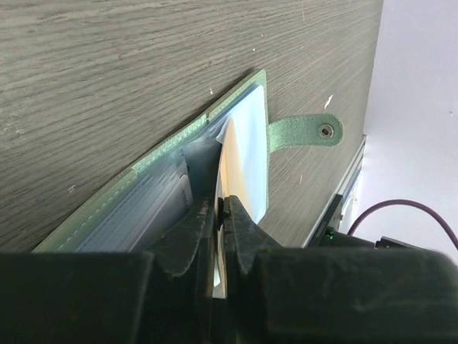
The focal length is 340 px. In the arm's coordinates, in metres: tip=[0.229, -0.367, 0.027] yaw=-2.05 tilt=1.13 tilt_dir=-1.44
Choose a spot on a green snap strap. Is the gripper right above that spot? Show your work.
Green snap strap: at (312, 129)
Going straight down, the gripper lands at: (192, 193)
Gap right in the picture ≈ 0.089 m
Gap up in the picture ≈ 0.015 m
Picture right, in the arm's axes = (cos(yaw), sin(yaw)) = (cos(-2.05), sin(-2.05)) = (-0.461, -0.887)
Picture up, in the arm's axes = (-sin(yaw), cos(yaw)) = (0.887, -0.461)
Move = gap right × picture right + gap up × picture up = 0.089 × (-0.461, -0.887) + 0.015 × (0.887, -0.461) = (-0.028, -0.086) m
New position = tip + move = (0.229, -0.367) + (-0.028, -0.086) = (0.201, -0.453) m
Length of the move = √((-0.028)² + (-0.086)²) = 0.090 m
Lined up (within 0.02 m)? 0.090 ≥ 0.02, so no
